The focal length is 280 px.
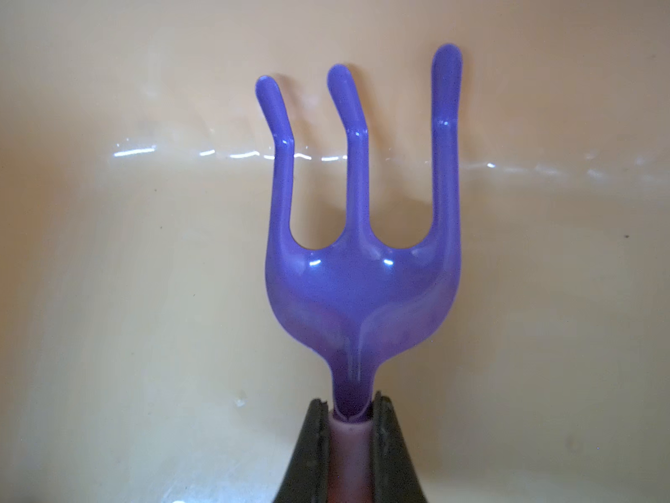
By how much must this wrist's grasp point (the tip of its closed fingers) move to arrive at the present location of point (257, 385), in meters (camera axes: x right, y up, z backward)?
(-0.034, 0.000, -0.021)

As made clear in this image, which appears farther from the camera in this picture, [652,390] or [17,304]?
[17,304]

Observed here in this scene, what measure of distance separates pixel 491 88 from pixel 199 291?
13.4cm

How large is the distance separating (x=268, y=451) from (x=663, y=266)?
0.565ft

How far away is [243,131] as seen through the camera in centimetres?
12.7

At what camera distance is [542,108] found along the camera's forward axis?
0.323 feet

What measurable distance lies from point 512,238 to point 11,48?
0.21 meters

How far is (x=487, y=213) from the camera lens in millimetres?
116

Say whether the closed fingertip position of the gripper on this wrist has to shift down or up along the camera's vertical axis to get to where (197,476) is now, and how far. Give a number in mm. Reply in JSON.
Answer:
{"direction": "down", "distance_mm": 31}

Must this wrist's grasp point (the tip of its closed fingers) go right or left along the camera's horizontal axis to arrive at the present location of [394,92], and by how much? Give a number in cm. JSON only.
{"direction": "right", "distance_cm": 1.9}

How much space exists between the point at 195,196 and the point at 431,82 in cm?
10.8

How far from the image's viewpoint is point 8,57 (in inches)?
4.34

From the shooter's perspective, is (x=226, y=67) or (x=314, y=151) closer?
(x=226, y=67)

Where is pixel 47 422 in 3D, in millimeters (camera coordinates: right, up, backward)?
(-119, -66, -119)

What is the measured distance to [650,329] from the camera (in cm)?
10.7

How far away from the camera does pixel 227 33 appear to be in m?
0.10

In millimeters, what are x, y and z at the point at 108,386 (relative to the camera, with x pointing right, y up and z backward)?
(-94, -52, -119)

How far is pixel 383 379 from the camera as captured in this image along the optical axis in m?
0.12

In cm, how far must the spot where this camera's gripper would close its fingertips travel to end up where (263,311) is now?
4.9

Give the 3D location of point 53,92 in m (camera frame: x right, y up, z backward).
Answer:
(-0.118, 0.062, -0.121)

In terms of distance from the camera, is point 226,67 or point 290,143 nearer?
point 226,67

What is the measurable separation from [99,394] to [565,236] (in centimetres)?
20.2

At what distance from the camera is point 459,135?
111 millimetres

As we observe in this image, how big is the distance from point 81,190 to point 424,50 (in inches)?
6.33

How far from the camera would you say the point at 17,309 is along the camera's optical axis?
0.13 m
